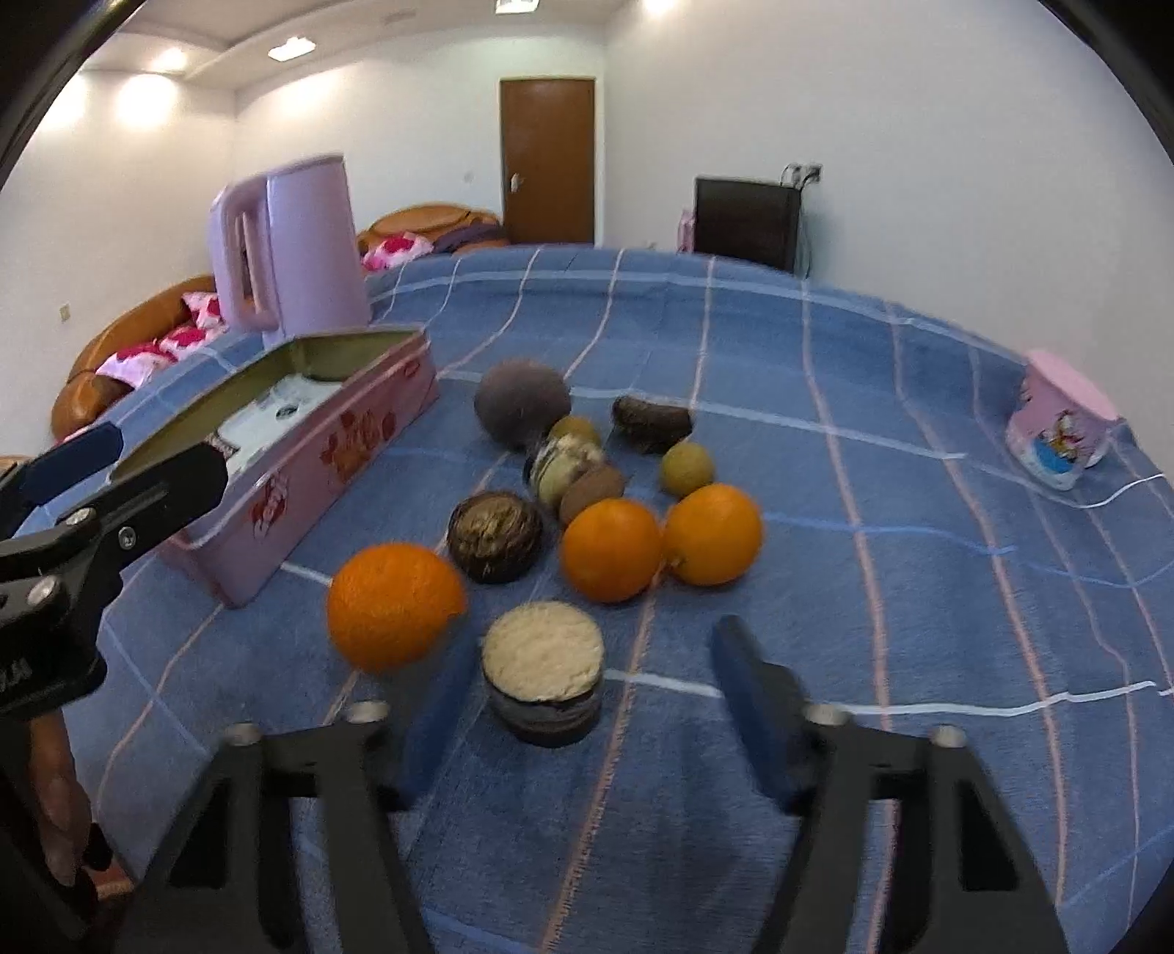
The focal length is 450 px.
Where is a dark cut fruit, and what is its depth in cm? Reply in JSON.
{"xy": [495, 528], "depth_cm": 15.9}
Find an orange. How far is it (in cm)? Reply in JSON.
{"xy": [393, 601], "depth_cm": 11.9}
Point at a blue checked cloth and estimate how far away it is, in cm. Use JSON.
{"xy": [923, 584], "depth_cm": 15.4}
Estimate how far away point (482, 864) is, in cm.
8.8
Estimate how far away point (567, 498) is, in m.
0.169
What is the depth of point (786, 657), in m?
0.138
